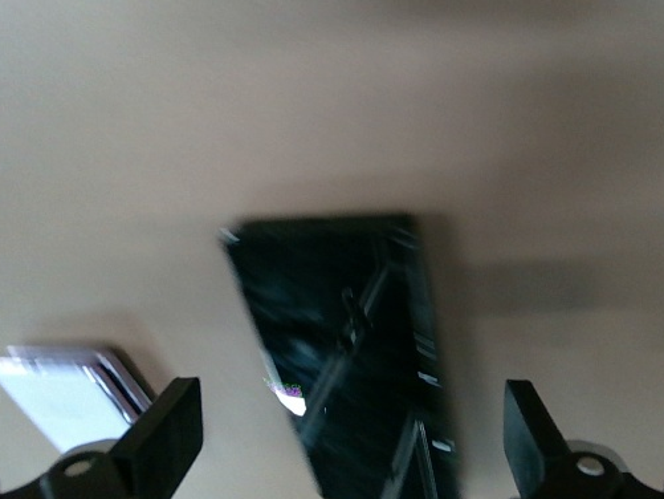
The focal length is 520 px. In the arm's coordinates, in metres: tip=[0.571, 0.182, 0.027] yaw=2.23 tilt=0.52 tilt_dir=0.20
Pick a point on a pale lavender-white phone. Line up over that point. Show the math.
Pale lavender-white phone: at (65, 393)
Going straight down, the gripper lands at: (377, 322)
Error right in the picture ≈ -0.165 m
Error up in the picture ≈ -0.079 m
Picture right, in the arm's axes = (cos(yaw), sin(yaw)) = (cos(2.23), sin(2.23)) = (-0.612, 0.790)
Picture up, in the arm's axes = (-sin(yaw), cos(yaw)) = (-0.790, -0.612)
Move = error right × picture right + error up × picture up = -0.165 × (-0.612, 0.790) + (-0.079) × (-0.790, -0.612) = (0.163, -0.082) m
Target = tip + move = (0.571, 0.182) + (0.163, -0.082) = (0.734, 0.100) m
Length of the move = √(0.163² + (-0.082)²) = 0.182 m
Lined up before the move (within 0.02 m)? 0.182 ≥ 0.02, so no
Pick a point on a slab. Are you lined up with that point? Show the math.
Slab: at (342, 351)
Going straight down, the gripper lands at: (377, 322)
Error right in the picture ≈ -0.015 m
Error up in the picture ≈ -0.019 m
Picture right, in the arm's axes = (cos(yaw), sin(yaw)) = (cos(2.23), sin(2.23)) = (-0.612, 0.790)
Picture up, in the arm's axes = (-sin(yaw), cos(yaw)) = (-0.790, -0.612)
Move = error right × picture right + error up × picture up = -0.015 × (-0.612, 0.790) + (-0.019) × (-0.790, -0.612) = (0.024, 0.000) m
Target = tip + move = (0.571, 0.182) + (0.024, 0.000) = (0.595, 0.182) m
Length of the move = √(0.024² + 0.000²) = 0.024 m
Lined up (within 0.02 m)? 0.024 ≥ 0.02, so no
